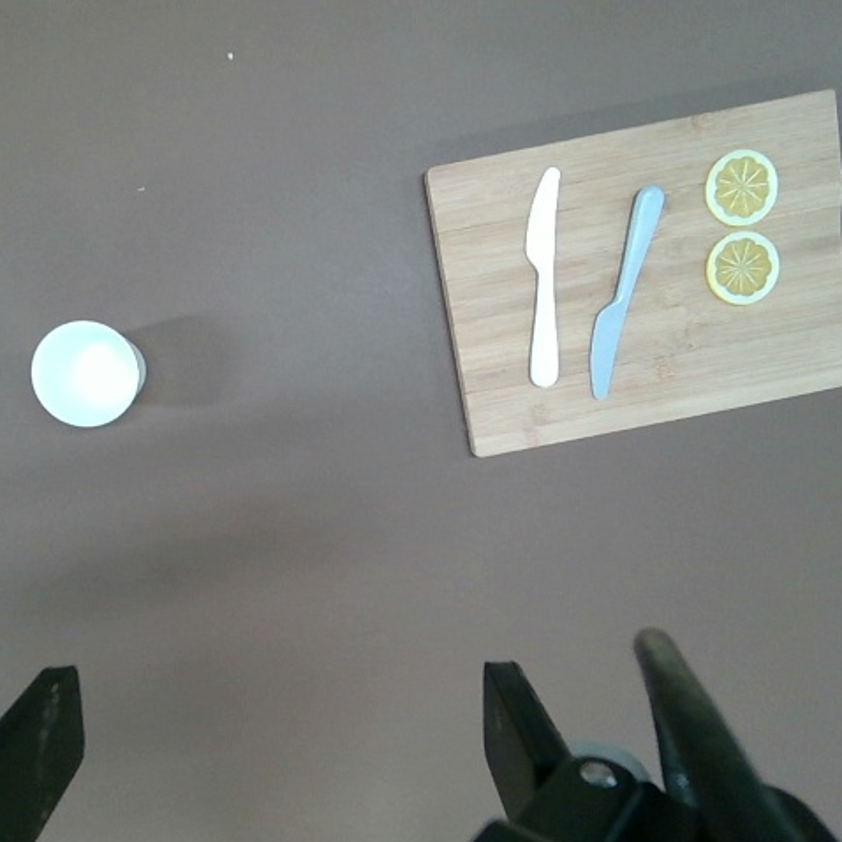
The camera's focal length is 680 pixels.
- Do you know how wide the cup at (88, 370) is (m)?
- 0.078 m
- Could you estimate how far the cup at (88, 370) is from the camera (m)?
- 0.524 m
